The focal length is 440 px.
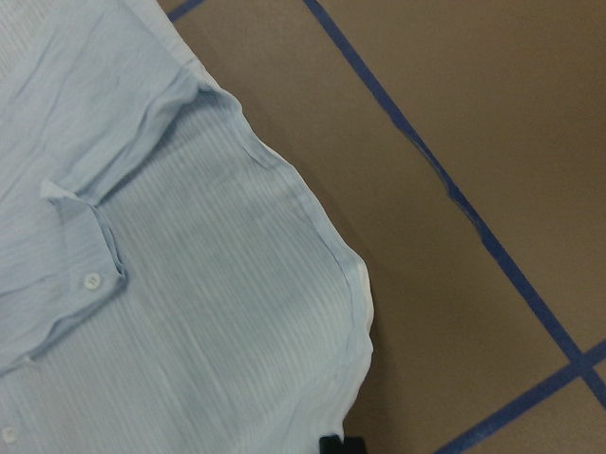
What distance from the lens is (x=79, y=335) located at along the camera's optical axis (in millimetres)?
330

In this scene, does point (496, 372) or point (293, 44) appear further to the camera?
point (293, 44)

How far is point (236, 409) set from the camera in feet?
1.020

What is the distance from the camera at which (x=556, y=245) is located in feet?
0.993

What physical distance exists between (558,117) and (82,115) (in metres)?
0.374

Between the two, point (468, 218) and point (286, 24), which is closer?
point (468, 218)

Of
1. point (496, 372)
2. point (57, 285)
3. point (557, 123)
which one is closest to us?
point (496, 372)

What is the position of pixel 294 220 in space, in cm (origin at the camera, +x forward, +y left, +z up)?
(32.9, 0.6, 0.5)

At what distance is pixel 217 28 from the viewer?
0.368 metres

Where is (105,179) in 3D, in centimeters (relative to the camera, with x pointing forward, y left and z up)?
(35.4, 15.9, 3.9)

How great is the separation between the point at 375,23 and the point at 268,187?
0.516 feet

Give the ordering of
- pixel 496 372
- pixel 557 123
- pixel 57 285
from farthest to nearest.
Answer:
pixel 57 285 → pixel 557 123 → pixel 496 372

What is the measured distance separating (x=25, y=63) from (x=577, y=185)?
459 millimetres

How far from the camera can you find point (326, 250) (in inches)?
12.57

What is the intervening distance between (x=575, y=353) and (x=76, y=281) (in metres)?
0.364

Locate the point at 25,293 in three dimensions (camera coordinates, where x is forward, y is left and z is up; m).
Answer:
(0.343, 0.217, -0.052)

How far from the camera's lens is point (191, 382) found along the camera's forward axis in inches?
12.50

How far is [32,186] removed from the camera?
0.360 metres

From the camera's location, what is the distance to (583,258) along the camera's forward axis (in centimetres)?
29.9

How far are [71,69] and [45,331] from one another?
0.718ft

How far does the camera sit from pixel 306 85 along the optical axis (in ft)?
1.144

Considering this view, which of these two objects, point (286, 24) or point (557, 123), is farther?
point (286, 24)

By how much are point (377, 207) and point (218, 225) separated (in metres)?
0.121
